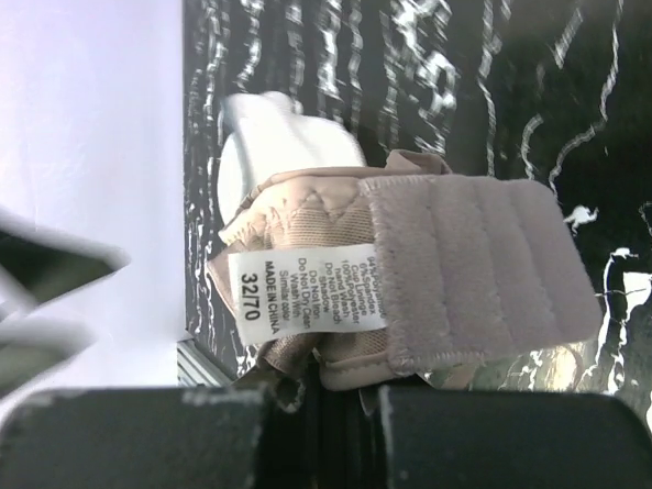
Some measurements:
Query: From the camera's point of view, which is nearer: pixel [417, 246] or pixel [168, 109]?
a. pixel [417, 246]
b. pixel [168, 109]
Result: a. pixel [417, 246]
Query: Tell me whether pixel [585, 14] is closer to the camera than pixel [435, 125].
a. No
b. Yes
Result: b. Yes
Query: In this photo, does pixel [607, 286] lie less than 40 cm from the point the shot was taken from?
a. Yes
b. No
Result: a. Yes
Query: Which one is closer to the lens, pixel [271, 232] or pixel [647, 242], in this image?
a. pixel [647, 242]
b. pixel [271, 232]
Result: b. pixel [271, 232]
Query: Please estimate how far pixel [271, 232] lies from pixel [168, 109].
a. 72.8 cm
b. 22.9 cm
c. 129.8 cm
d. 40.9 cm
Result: a. 72.8 cm
